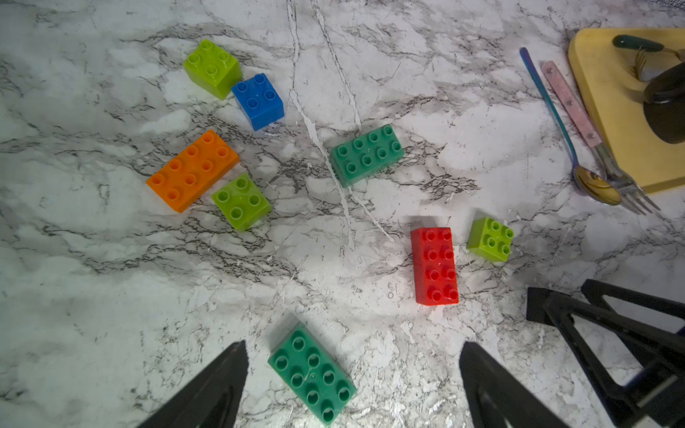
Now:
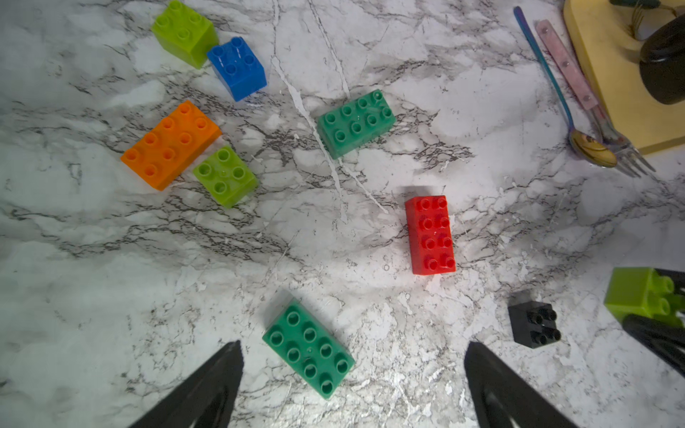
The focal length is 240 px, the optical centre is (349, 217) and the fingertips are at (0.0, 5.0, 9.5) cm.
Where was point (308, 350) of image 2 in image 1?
[311, 376]
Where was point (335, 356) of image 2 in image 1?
[337, 384]
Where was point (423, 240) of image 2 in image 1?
[427, 270]
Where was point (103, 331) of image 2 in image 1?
[117, 346]
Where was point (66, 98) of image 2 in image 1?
[101, 124]
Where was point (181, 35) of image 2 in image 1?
[209, 71]
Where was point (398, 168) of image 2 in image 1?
[405, 198]
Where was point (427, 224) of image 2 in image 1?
[432, 255]
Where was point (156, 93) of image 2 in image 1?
[183, 121]
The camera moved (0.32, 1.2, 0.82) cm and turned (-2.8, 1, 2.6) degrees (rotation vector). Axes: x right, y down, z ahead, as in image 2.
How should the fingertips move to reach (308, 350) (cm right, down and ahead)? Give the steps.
Same point in image 1: (311, 376)
Lens distortion: small, but non-square pixels can throw off triangulation
Estimated depth ≈ 17.1 cm
Right of the camera ≈ -3.0 cm
Down from the camera ≈ 8.9 cm
Offset = (right, down, depth) − fingertips = (-3.0, 8.9, 17.1) − (0.0, 5.0, 9.5) = (-3.0, 3.9, 7.6) cm
Between the fingers? no
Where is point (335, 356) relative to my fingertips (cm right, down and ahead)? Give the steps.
Same point in image 1: (337, 384)
Lens distortion: small, but non-square pixels can throw off triangulation
Estimated depth ≈ 17.4 cm
Right of the camera ≈ -1.1 cm
Down from the camera ≈ 9.4 cm
Offset = (right, down, depth) − fingertips = (-1.1, 9.4, 17.4) − (0.0, 5.0, 9.5) = (-1.1, 4.4, 7.9) cm
Between the fingers? no
